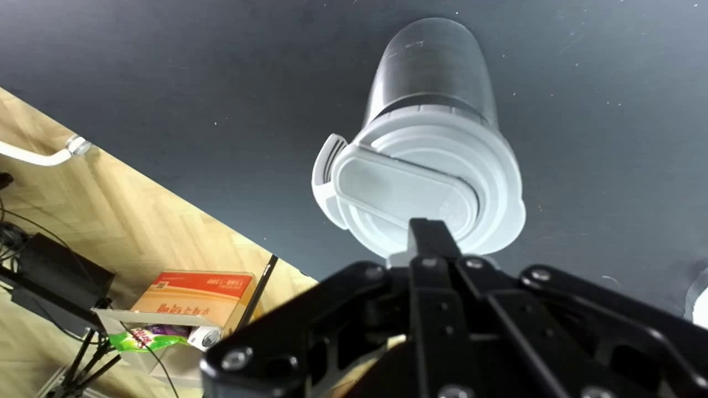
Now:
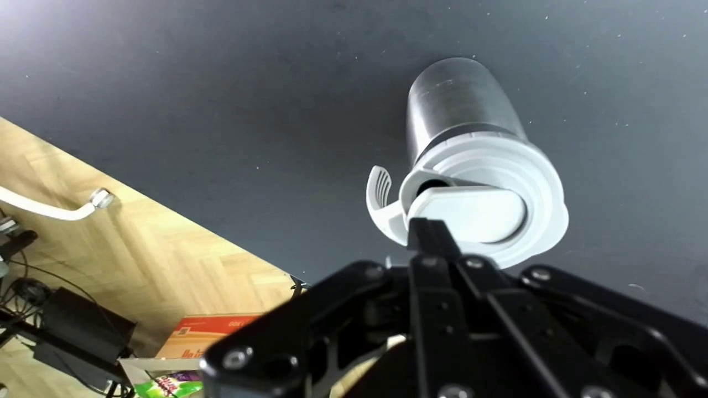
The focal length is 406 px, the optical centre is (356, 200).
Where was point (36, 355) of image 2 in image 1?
[14, 298]
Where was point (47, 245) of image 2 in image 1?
[23, 190]
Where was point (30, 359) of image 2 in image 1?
[9, 302]
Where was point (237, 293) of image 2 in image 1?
[217, 251]
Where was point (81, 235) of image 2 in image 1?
[58, 181]
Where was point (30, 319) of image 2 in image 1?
[6, 263]
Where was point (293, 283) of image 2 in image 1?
hidden
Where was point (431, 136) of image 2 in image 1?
[384, 105]
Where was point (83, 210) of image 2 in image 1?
[58, 156]
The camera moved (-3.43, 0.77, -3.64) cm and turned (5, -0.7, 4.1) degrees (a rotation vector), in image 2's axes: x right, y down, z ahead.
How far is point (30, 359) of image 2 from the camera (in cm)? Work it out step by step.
Same point in image 1: (9, 302)
Lens distortion: small
Corrected for the turn = (9, 302) rotated by (-5, 0.7, -4.1) degrees = (17, 364)
Parallax in x = 17 - 30 = -13 px
Pixels from centre = 17 - 356 = -339 px
Depth = (focal length · move right - pixels from centre · move ahead) / parallax = (406 · (-3.43) - (-339) · (-3.64)) / (-13) = (-1392.58 - 1233.96) / (-13) = -2626.54 / (-13) = 202.0 cm
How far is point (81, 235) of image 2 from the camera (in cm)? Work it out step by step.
Same point in image 1: (58, 181)
Lens distortion: small
Corrected for the turn = (58, 181) rotated by (-5, 0.7, -4.1) degrees = (66, 237)
Parallax in x = 66 - 81 = -15 px
Pixels from centre = 66 - 356 = -290 px
Depth = (focal length · move right - pixels from centre · move ahead) / parallax = (406 · (-3.43) - (-290) · (-3.64)) / (-15) = (-1392.58 - 1055.6) / (-15) = -2448.18 / (-15) = 163.2 cm
